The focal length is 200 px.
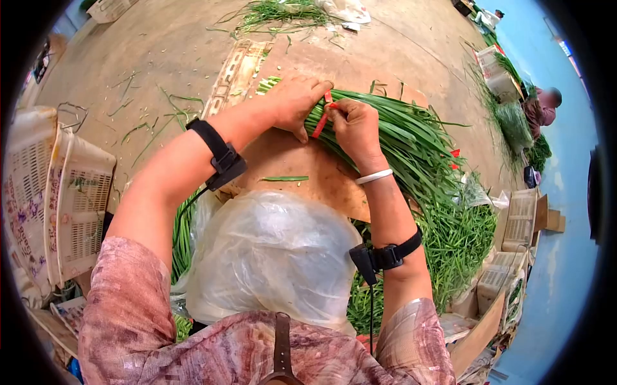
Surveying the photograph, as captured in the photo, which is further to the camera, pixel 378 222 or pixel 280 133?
pixel 280 133

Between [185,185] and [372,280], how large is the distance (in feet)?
1.03

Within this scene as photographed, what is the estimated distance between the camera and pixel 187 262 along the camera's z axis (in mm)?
483

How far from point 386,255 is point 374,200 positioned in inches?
3.37

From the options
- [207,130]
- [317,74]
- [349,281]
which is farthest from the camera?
[317,74]

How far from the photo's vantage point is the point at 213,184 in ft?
0.89

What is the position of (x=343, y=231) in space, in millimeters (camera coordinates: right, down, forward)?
(72, 66, 342)

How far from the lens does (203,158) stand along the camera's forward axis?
0.680 feet

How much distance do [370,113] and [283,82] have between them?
16.5cm

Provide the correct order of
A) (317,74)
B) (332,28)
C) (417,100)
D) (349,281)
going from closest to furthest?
1. (349,281)
2. (317,74)
3. (417,100)
4. (332,28)

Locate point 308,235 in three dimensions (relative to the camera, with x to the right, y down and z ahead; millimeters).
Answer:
(9, 66, 312)

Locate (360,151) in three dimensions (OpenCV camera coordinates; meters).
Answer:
(0.078, -0.059, 0.257)

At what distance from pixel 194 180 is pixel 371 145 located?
0.23 metres

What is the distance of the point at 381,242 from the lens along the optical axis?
270 millimetres

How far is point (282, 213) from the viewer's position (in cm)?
31.5

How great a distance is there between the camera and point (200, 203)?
0.50 metres

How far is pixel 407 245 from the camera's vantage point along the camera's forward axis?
252 mm

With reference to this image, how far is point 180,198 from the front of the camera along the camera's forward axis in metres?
0.19

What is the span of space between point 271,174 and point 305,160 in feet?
0.24

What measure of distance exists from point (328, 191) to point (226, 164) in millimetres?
214

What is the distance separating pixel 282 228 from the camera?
0.30 m

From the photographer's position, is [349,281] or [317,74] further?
[317,74]

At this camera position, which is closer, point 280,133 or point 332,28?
point 280,133
